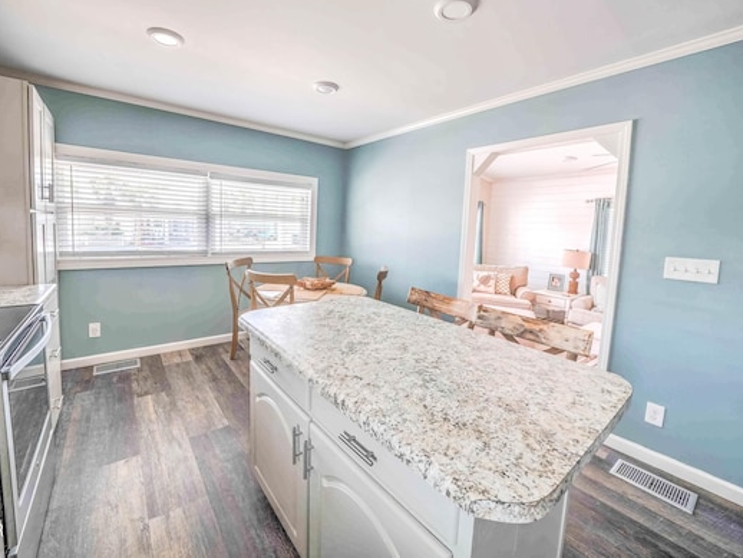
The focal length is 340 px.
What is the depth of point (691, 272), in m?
1.83
